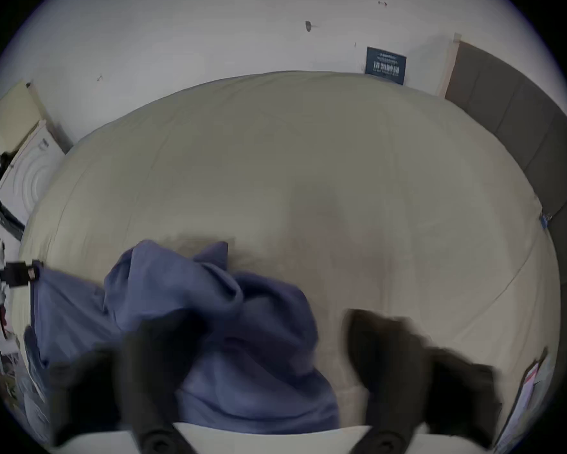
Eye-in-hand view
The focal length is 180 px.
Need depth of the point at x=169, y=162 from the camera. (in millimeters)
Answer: 222 millimeters.
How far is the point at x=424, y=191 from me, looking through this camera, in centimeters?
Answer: 16.6 centimeters.
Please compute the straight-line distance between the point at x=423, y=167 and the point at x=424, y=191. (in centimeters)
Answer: 5.0 centimeters.
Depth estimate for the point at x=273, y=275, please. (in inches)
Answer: 5.3 inches.
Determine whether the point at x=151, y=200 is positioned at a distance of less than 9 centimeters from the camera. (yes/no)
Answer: No.
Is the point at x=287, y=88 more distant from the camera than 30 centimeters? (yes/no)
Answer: Yes.
